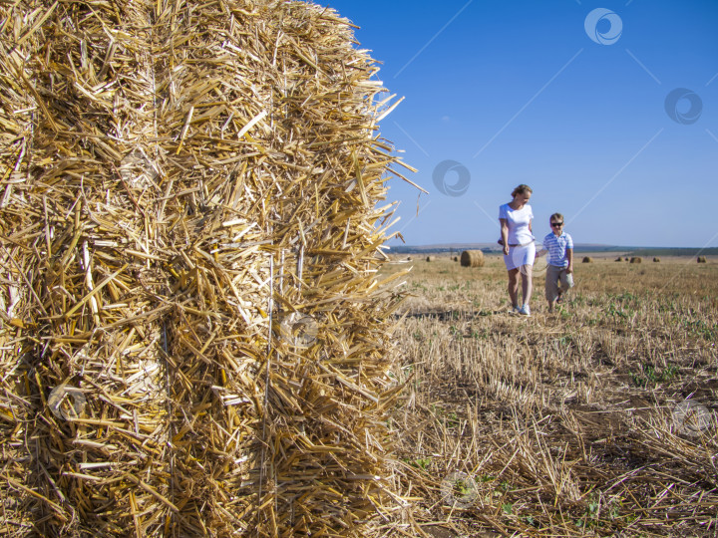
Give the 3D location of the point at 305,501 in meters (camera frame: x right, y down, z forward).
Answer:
(-0.25, 1.07, 2.05)

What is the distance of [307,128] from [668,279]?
1690 cm

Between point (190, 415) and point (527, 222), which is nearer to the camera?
point (190, 415)

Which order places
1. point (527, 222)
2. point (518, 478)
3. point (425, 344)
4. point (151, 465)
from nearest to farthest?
point (151, 465) < point (518, 478) < point (425, 344) < point (527, 222)

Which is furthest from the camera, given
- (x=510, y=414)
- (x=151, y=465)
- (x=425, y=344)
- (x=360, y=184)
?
(x=425, y=344)

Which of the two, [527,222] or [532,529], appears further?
[527,222]

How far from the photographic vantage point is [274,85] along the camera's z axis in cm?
225

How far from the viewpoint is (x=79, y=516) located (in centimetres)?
193

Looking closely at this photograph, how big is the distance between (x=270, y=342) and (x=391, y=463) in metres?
1.13

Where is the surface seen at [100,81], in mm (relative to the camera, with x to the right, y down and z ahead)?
(-1137, -826, 1956)

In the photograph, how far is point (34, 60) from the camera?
1950 mm

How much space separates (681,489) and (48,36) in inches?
162

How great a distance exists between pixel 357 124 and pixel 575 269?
23.1 meters

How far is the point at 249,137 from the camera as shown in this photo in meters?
2.12

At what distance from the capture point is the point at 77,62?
6.47 ft

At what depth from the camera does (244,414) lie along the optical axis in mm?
2041

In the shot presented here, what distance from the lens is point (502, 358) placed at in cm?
502

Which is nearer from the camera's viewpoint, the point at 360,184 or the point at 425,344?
the point at 360,184

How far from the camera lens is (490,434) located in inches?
130

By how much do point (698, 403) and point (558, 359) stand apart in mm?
1364

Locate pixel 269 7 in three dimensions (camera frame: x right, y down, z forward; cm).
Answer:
(-46, -136, 232)

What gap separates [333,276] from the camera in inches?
88.0

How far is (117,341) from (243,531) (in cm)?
100
